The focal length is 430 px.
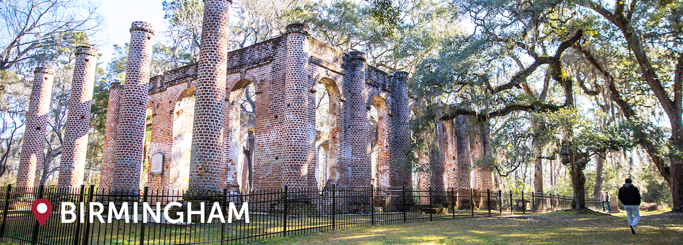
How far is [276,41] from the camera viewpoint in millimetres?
16125

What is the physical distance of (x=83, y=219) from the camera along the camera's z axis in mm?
7051

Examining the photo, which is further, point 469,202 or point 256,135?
point 469,202

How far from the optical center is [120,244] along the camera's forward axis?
800 cm

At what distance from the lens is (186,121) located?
65.8 ft

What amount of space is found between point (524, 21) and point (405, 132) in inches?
264

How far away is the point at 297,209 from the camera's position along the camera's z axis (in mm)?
13977

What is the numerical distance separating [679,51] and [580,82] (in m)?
3.02

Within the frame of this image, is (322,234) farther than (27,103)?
No

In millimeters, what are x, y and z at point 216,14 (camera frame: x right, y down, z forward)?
(-3521, -3036, 12227)

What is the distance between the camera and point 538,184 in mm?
27141

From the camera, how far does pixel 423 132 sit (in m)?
18.7

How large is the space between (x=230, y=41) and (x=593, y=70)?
18982 mm

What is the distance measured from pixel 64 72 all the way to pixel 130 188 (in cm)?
1844

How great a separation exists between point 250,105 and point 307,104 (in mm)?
15018

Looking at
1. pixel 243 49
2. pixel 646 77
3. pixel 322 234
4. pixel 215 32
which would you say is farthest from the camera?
pixel 243 49

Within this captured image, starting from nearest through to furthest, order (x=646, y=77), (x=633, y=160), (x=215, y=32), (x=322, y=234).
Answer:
(x=322, y=234)
(x=215, y=32)
(x=646, y=77)
(x=633, y=160)

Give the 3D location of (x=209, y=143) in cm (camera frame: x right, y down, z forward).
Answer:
(-349, 55, 1147)

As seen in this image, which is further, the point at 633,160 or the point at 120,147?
the point at 633,160

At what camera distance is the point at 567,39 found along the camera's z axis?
613 inches

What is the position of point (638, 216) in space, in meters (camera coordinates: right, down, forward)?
(6.76, 2.13, 9.84)

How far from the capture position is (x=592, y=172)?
111 ft

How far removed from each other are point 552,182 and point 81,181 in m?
43.8
